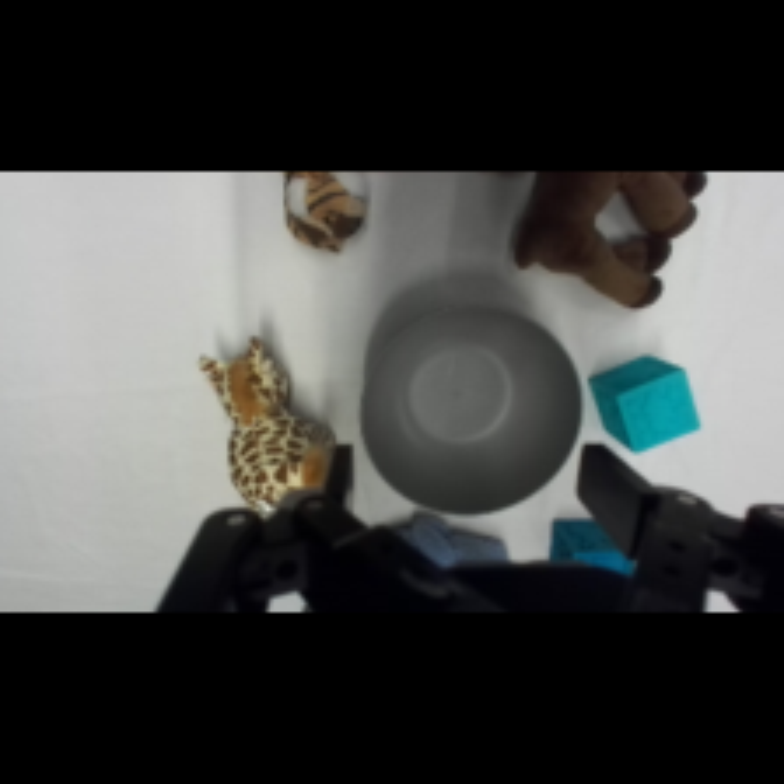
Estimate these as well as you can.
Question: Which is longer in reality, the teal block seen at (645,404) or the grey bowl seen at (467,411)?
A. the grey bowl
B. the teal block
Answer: A

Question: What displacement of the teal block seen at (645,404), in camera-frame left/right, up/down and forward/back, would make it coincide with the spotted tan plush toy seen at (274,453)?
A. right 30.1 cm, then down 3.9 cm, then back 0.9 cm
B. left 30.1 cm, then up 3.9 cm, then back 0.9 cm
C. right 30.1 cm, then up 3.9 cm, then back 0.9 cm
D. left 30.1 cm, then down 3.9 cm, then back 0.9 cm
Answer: D

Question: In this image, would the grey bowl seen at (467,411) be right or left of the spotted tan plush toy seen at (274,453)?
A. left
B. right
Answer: B

